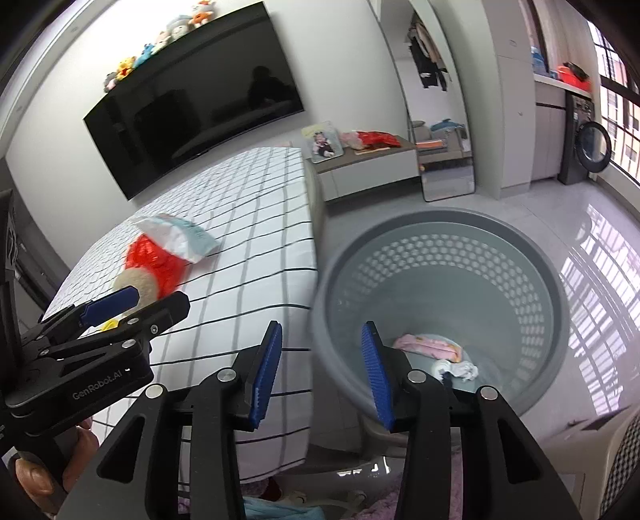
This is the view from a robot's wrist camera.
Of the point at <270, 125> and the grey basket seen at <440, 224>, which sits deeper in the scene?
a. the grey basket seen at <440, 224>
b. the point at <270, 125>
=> b
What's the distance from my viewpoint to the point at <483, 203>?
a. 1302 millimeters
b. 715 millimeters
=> a
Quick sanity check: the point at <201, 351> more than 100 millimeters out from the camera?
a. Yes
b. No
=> a
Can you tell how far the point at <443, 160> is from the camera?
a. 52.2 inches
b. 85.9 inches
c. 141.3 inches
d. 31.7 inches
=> a
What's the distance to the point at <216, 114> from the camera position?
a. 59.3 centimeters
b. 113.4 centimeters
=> b
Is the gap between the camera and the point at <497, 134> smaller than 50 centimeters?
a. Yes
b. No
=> b
